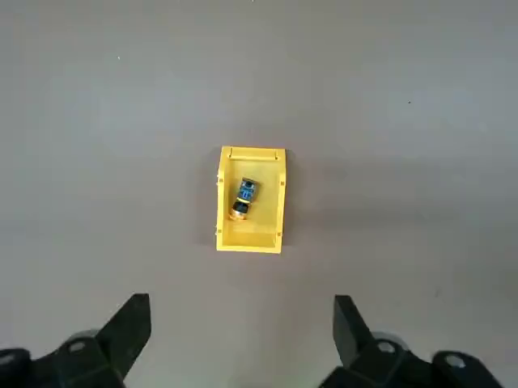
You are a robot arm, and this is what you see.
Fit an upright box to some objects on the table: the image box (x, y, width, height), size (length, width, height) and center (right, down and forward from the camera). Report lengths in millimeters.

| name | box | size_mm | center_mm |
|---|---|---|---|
| yellow plastic bin | [216, 146, 71, 107] | [177, 113, 74] | [-14, 7, 569] |

